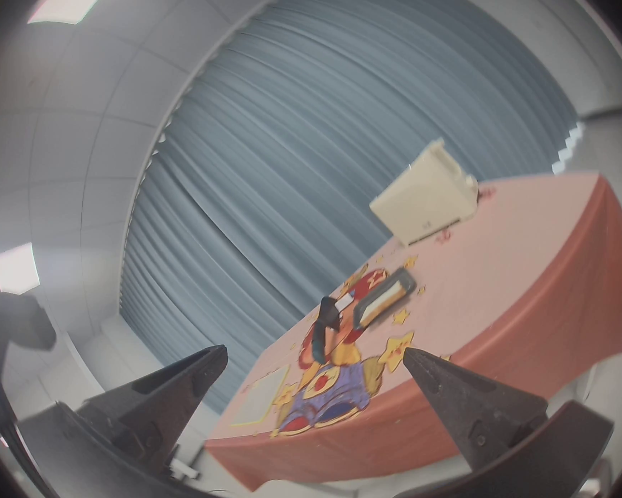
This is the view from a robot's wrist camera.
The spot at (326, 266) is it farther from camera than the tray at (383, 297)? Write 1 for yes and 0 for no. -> 1
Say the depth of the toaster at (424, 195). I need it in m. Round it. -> Roughly 0.35 metres.
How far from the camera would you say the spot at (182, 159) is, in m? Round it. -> Roughly 1.39 metres.
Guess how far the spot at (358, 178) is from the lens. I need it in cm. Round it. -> Roughly 109 centimetres.
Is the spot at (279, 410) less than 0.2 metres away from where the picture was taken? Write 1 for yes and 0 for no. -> 0
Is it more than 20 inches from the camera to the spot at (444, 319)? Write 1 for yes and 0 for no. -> 0
